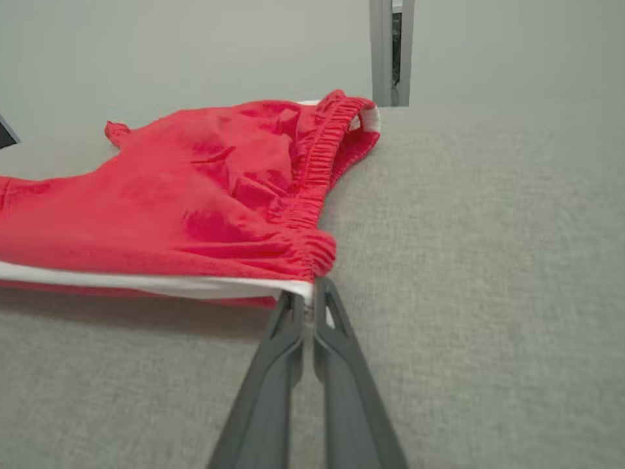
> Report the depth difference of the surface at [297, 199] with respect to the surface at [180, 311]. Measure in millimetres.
30 millimetres farther.
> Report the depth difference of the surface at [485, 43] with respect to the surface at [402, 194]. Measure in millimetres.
321 millimetres farther.
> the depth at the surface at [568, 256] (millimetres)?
I'd estimate 149 millimetres.
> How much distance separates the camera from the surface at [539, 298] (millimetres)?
Approximately 134 millimetres.
